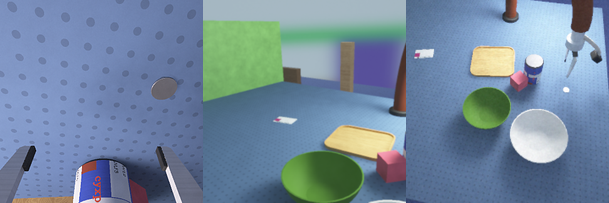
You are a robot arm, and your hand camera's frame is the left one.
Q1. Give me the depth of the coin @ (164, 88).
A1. 14.3 cm

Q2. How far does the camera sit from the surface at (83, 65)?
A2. 13.1 cm

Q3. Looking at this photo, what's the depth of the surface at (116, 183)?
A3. 18.2 cm

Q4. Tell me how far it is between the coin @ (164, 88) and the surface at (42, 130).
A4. 13.5 cm

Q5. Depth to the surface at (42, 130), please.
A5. 17.5 cm

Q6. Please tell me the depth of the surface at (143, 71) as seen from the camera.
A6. 13.5 cm

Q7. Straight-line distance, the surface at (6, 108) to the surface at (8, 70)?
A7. 4.3 cm

